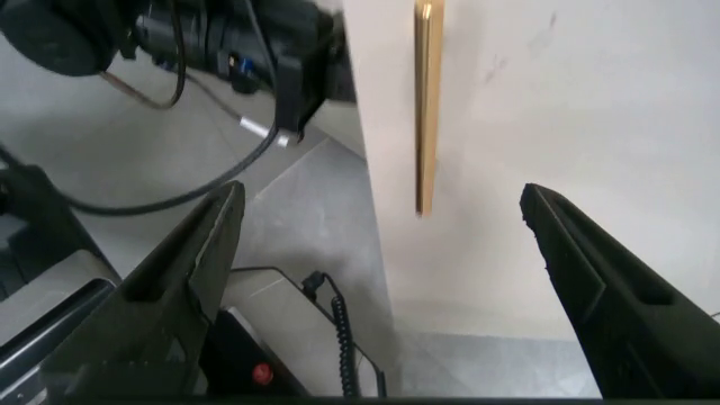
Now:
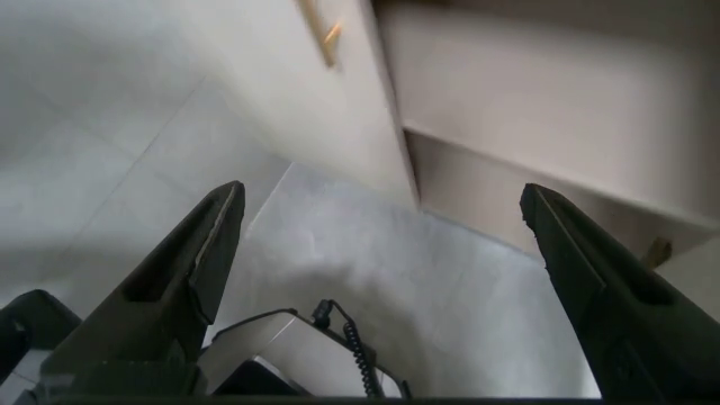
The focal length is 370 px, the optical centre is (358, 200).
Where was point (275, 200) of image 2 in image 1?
[294, 171]
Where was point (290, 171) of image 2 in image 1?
[318, 148]
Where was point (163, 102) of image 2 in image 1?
hidden
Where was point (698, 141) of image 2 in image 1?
out of view
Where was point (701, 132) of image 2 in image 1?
out of view
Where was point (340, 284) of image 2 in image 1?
[339, 265]
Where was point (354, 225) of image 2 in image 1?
[368, 213]
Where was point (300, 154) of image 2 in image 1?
[337, 126]
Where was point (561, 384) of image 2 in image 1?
out of view
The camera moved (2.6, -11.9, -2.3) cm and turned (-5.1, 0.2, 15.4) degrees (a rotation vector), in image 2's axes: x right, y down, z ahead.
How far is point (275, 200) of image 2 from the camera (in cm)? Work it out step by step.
Same point in image 1: (294, 171)
Lens distortion: small
Corrected for the turn = (294, 171) rotated by (5.1, -0.2, -15.4) degrees = (282, 156)
Parallax in y = 156 - 200 = -44 px
Pixels from centre = 156 - 200 = -44 px
Depth = (focal length × move down - pixels from centre × move ahead) / parallax = (370 × (-11.9) - (-44) × (-2.3)) / (-44) = (-4403 - 101.2) / (-44) = -4504.2 / (-44) = 102.4 cm
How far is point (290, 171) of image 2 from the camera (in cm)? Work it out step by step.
Same point in image 1: (318, 148)
Lens distortion: small
Corrected for the turn = (318, 148) rotated by (5.1, -0.2, -15.4) degrees = (299, 127)
Parallax in y = 127 - 171 = -44 px
Pixels from centre = 127 - 200 = -73 px
Depth = (focal length × move down - pixels from centre × move ahead) / parallax = (370 × (-11.9) - (-73) × (-2.3)) / (-44) = (-4403 - 167.9) / (-44) = -4570.9 / (-44) = 103.9 cm
